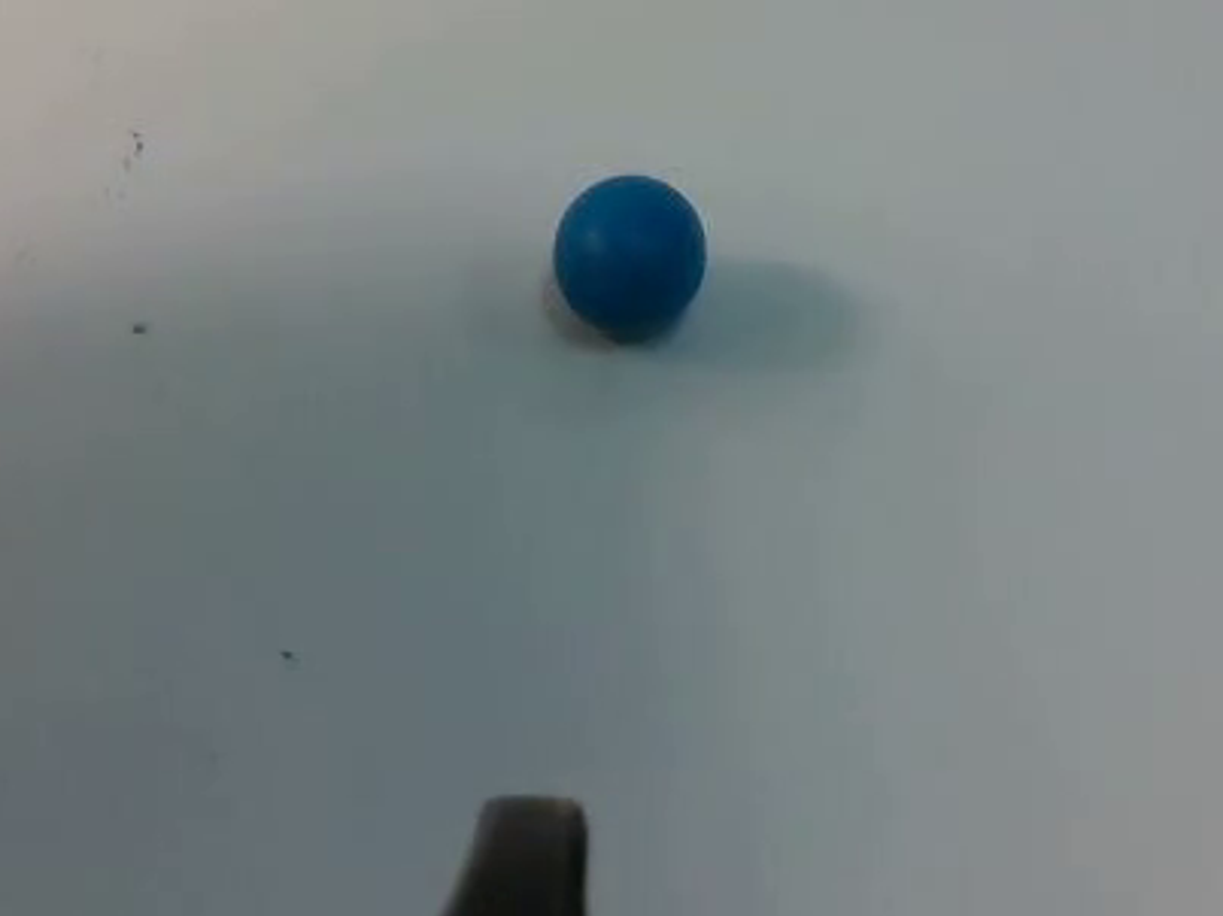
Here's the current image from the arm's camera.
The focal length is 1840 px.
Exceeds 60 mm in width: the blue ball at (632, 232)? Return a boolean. false
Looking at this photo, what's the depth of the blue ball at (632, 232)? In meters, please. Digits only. 0.476
